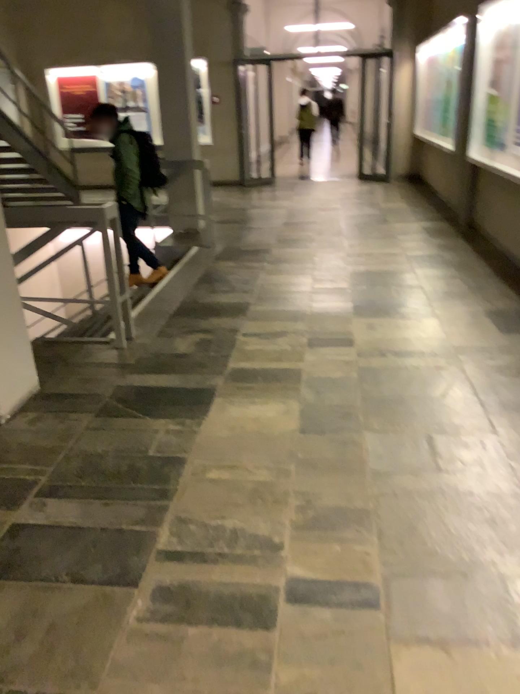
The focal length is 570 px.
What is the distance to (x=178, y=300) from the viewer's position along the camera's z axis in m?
4.57

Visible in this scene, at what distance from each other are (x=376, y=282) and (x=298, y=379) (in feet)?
6.06

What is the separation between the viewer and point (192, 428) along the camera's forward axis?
273 centimetres

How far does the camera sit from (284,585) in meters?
1.80

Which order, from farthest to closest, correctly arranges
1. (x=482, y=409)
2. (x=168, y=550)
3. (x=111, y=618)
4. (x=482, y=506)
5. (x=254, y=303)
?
1. (x=254, y=303)
2. (x=482, y=409)
3. (x=482, y=506)
4. (x=168, y=550)
5. (x=111, y=618)

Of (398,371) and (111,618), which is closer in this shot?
(111,618)

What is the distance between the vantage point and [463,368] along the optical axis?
323 cm

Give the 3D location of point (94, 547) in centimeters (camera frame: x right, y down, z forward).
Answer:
(-57, 73, 200)

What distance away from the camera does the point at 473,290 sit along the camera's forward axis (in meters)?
4.45

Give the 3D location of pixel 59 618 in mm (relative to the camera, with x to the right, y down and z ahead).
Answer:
(-601, 840, 1726)

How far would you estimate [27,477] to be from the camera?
2400 millimetres

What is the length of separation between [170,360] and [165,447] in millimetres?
958

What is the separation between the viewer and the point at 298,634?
1639mm

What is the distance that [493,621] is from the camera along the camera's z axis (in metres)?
1.66

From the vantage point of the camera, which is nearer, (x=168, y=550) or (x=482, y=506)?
(x=168, y=550)

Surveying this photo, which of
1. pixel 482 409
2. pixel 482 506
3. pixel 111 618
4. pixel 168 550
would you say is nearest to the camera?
pixel 111 618

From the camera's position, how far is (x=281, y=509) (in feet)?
6.99

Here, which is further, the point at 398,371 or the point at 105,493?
the point at 398,371

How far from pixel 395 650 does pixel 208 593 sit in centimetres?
58

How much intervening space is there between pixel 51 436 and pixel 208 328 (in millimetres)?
1512

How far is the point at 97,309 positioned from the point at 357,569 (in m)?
2.84

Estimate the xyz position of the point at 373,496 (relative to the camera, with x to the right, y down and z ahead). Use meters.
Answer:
(0.44, 0.60, 2.19)

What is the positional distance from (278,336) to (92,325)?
129 centimetres
